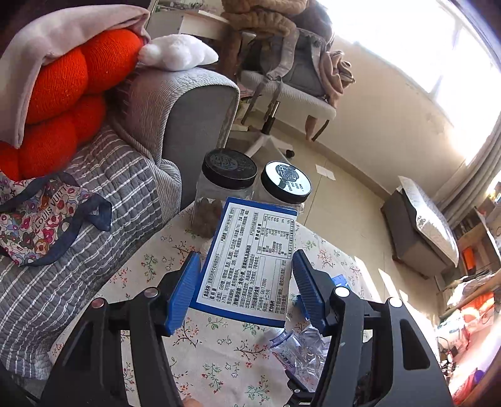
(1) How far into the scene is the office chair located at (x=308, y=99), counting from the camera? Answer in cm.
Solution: 70.1 cm
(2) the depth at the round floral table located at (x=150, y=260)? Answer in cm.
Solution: 30.2 cm
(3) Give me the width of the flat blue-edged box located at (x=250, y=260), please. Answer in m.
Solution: 0.054 m
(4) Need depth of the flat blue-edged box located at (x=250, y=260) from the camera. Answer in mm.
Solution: 118 mm
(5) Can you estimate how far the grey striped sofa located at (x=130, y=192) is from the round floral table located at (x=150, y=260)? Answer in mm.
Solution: 125 mm
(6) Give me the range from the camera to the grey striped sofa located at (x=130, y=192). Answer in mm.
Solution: 258 mm
